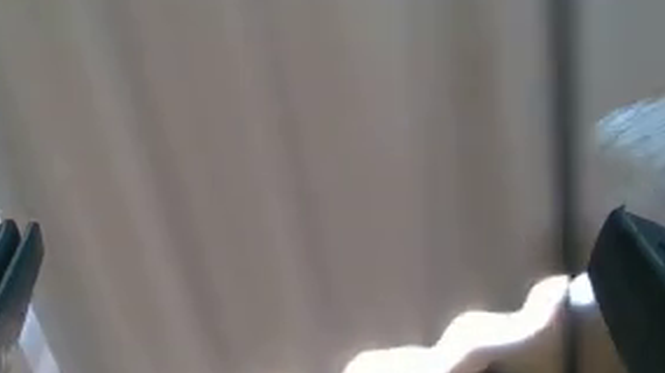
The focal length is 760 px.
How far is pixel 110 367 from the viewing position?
1.007 m

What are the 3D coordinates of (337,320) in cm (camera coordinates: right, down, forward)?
(0.5, 20.8, 116.0)

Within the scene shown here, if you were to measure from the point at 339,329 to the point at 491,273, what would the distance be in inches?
11.24

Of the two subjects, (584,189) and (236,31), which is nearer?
(236,31)

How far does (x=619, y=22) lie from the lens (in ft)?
4.074

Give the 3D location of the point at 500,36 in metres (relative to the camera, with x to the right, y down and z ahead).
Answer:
(0.238, -0.213, 1.147)

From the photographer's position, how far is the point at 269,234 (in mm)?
1061

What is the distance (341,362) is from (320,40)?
19.74 inches

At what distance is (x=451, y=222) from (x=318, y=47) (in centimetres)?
36.6

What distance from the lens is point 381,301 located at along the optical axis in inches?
46.91

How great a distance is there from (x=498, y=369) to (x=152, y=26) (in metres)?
0.753

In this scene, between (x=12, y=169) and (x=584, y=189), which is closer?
(x=12, y=169)

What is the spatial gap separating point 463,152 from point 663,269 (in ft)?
3.404

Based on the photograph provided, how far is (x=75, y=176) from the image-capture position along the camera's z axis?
921 millimetres

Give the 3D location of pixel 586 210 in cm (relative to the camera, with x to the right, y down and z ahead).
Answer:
(42.8, 4.5, 133.2)

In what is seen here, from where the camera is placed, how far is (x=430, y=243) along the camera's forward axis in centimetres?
119.9

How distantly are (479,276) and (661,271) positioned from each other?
1.137 m

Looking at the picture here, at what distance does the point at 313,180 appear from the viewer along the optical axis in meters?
1.071

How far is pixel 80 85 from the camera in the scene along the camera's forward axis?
88.6 centimetres

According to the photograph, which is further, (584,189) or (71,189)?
(584,189)

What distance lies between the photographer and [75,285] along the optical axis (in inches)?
37.52
